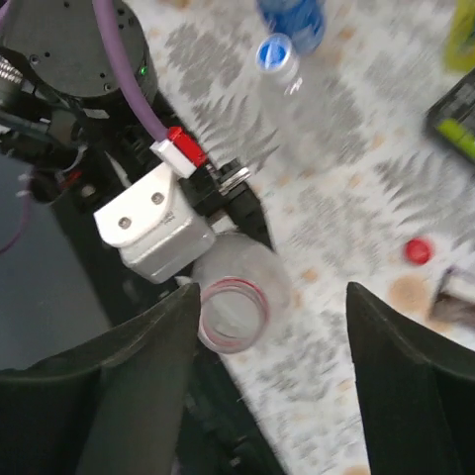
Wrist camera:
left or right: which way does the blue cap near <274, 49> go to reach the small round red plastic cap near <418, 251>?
Right.
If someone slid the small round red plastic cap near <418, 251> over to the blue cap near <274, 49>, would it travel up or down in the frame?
Up.
